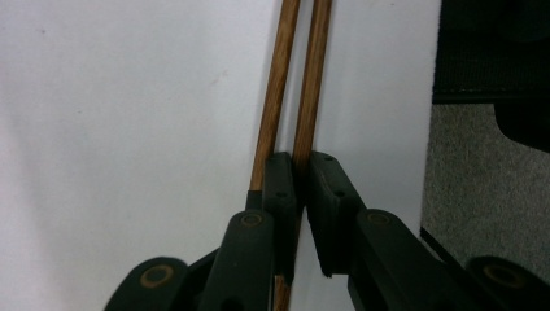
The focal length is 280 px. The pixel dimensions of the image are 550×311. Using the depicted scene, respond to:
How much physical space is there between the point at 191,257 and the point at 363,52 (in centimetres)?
10.7

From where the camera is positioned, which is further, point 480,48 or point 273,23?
point 480,48

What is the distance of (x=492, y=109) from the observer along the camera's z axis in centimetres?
72.4

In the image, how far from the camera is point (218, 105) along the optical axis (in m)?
0.103

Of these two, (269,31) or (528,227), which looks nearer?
(269,31)

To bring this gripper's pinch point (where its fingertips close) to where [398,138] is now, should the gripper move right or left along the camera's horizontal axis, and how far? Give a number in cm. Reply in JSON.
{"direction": "right", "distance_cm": 3.7}

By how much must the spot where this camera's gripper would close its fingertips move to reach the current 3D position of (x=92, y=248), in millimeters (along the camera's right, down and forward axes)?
(-89, 33, 8)

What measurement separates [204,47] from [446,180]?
86.0 cm

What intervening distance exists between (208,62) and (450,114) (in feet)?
2.627

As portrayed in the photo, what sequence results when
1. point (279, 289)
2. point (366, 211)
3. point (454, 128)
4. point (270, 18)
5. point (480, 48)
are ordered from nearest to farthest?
point (366, 211) < point (270, 18) < point (279, 289) < point (480, 48) < point (454, 128)

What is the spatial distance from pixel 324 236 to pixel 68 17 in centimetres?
11.2

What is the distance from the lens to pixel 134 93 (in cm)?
10.3

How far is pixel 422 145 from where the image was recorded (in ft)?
0.346

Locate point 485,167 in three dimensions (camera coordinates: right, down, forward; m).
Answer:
(0.582, 0.033, 0.771)

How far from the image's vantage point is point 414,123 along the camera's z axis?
103mm

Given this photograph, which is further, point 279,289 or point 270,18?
point 279,289

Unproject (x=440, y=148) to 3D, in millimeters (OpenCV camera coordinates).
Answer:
(449, -21, 760)

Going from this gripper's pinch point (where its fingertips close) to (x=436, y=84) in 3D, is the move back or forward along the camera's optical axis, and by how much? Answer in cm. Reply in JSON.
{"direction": "forward", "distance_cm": 8.6}

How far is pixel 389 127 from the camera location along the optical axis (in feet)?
0.340

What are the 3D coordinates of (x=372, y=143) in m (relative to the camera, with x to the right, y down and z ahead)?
(0.037, -0.005, 0.105)

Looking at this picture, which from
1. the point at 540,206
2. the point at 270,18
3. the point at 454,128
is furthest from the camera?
the point at 540,206

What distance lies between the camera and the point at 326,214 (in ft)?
0.240

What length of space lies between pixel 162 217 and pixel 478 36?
0.218 metres

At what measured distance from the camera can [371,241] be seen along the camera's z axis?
6.1 centimetres

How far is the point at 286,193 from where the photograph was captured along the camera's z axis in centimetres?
7.4

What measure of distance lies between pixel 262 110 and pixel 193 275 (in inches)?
2.43

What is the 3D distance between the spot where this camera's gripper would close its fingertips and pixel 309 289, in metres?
0.052
